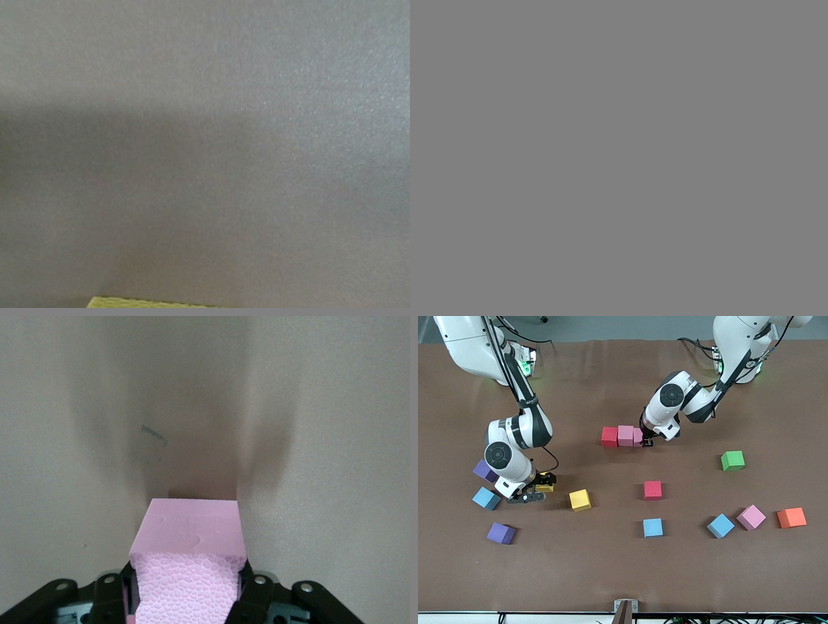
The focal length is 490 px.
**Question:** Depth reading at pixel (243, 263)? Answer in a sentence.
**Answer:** Pixel (243, 263) appears at a camera distance of 18.2cm.

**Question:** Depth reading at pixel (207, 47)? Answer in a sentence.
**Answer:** Pixel (207, 47) appears at a camera distance of 17.6cm.

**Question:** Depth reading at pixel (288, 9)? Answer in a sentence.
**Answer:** Pixel (288, 9) appears at a camera distance of 17.5cm.

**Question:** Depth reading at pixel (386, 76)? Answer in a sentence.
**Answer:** Pixel (386, 76) appears at a camera distance of 17.6cm.

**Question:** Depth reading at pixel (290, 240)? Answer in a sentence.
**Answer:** Pixel (290, 240) appears at a camera distance of 18.1cm.

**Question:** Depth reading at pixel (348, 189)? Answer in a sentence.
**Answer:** Pixel (348, 189) appears at a camera distance of 17.9cm.

